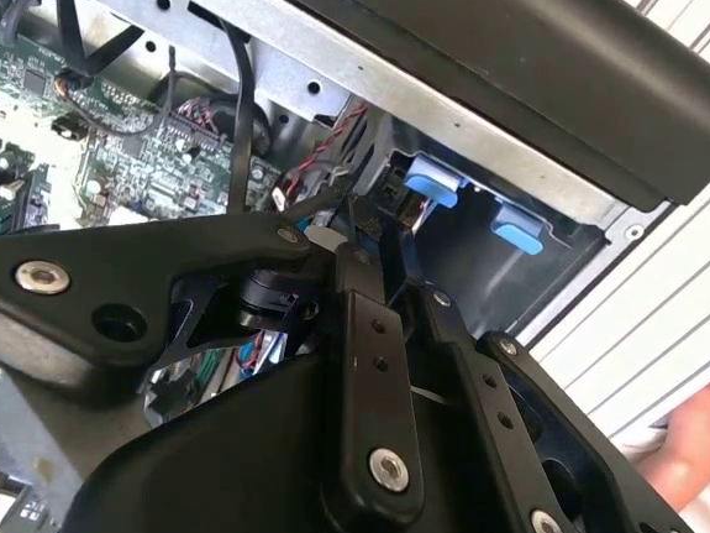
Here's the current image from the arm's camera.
Looking at this photo, what's the depth of the point at 221,219?
[A] 0.21 metres [B] 0.10 metres
B
Quick one: depth of the point at 610,26?
[A] 0.16 metres [B] 0.11 metres
B
Quick sanity check: the point at 524,241 more than 0.21 metres out from the camera?
[A] Yes [B] No
B
the point at 114,434 or the point at 180,334 nearer to camera
[A] the point at 180,334 [B] the point at 114,434
B
What's the length of the vector from the point at 682,334 to the point at 221,219?
[A] 0.57 metres [B] 0.82 metres [C] 0.40 metres
C
